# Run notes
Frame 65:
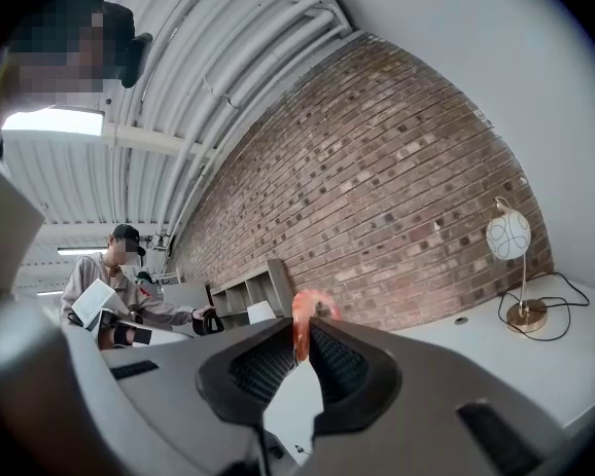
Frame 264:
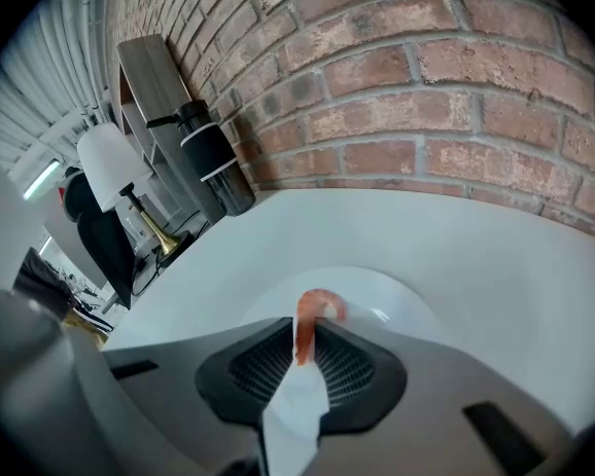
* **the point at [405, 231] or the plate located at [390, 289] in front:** The plate located at [390, 289]
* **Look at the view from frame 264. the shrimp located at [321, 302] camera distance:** 122 mm
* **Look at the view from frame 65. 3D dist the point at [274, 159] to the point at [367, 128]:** 652 mm
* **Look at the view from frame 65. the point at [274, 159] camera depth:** 1074 mm
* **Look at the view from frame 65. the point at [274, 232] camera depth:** 1077 mm
